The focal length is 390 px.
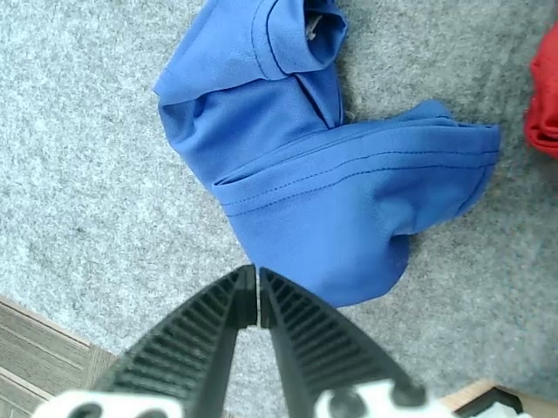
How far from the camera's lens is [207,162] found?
217 mm

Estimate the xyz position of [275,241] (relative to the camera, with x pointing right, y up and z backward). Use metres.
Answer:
(-0.001, -0.017, -0.203)

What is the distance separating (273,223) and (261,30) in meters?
0.090

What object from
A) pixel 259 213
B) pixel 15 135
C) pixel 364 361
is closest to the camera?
pixel 364 361

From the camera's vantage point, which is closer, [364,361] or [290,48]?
[364,361]

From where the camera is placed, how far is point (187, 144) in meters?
0.212

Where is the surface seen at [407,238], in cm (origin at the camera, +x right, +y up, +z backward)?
(6.6, -1.4, -20.0)

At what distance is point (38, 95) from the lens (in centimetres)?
27.7

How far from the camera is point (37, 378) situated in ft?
3.885

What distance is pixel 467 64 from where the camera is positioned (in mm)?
203

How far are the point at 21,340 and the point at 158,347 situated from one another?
4.512 feet

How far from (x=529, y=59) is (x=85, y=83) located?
265 mm

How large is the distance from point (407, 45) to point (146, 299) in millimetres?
227

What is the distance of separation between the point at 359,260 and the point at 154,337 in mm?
105

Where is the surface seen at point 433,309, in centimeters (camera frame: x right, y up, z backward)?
(8.7, -5.6, -22.0)

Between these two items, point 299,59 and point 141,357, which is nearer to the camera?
point 141,357

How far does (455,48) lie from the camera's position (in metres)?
0.203

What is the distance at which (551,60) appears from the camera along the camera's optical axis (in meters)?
0.166

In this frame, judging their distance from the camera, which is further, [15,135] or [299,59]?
[15,135]

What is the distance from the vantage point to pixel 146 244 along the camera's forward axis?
0.877 feet

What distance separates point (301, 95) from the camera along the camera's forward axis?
196 millimetres

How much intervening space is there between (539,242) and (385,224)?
0.308 feet

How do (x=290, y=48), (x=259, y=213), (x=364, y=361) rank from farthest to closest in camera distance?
(x=259, y=213)
(x=290, y=48)
(x=364, y=361)
